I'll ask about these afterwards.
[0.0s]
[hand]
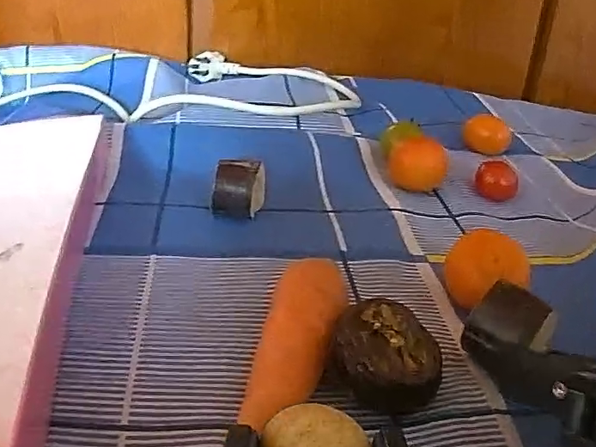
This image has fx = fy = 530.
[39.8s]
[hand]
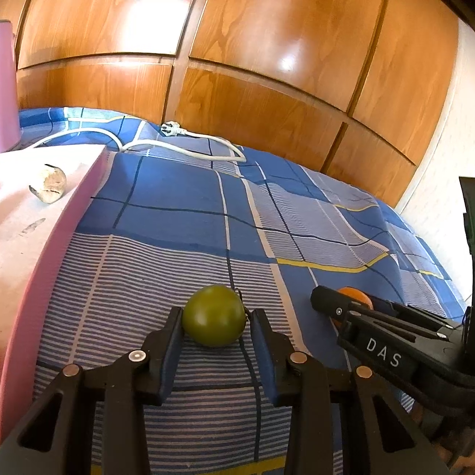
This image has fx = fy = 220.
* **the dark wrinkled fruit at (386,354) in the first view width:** 42 mm
